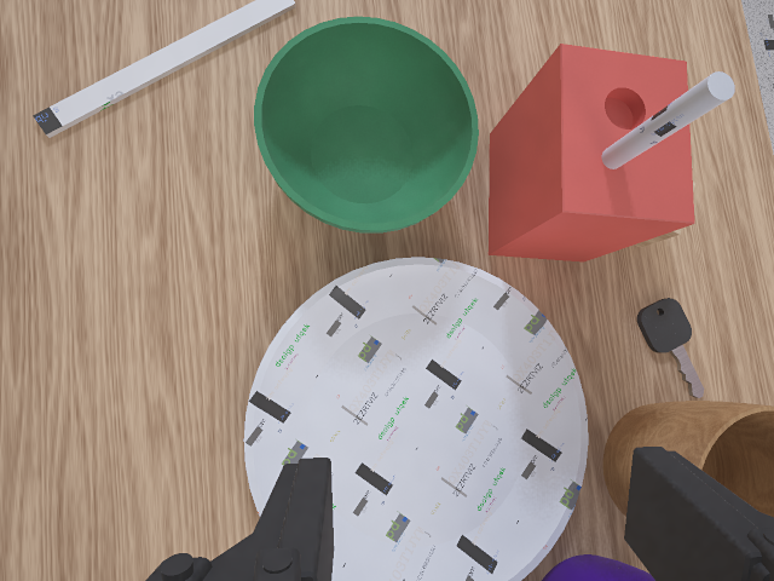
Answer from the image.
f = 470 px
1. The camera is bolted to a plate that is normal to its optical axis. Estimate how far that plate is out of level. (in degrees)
11°.
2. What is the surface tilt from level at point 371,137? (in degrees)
0°.
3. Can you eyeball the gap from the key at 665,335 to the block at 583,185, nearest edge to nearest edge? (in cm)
3.9 cm.
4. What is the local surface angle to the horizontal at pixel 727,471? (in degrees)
80°.
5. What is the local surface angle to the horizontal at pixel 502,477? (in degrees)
0°.
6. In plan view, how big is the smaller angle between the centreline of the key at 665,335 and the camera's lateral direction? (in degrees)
66°.
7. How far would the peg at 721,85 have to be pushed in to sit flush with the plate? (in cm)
4.8 cm.
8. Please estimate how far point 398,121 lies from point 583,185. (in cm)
10.6 cm.
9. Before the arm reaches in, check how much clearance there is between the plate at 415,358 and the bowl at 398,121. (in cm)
1.5 cm.
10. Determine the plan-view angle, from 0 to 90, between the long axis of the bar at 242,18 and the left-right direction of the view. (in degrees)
36°.
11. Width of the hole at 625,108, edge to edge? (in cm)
1.7 cm.
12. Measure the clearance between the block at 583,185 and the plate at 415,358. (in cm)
1.3 cm.
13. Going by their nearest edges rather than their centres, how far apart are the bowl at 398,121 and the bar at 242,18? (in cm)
4.4 cm.
